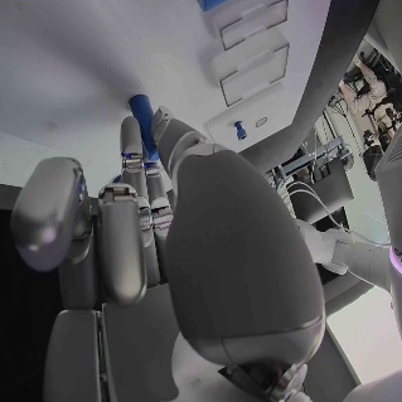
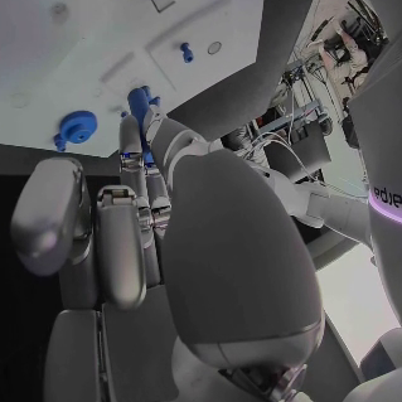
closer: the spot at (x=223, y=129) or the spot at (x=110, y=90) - The spot at (x=110, y=90).
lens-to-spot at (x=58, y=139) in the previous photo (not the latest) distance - 4.6 inches.
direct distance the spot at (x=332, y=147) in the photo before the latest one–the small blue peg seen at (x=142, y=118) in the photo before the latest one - 62.3 inches.
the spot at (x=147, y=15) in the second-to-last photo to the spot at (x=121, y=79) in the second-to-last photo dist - 1.8 inches.
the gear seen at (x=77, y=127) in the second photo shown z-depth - 7.7 inches.
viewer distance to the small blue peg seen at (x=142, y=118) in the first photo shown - 4.5 inches.
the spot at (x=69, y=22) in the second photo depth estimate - 3.3 inches.
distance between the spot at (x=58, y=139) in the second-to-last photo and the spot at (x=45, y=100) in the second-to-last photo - 1.7 inches.
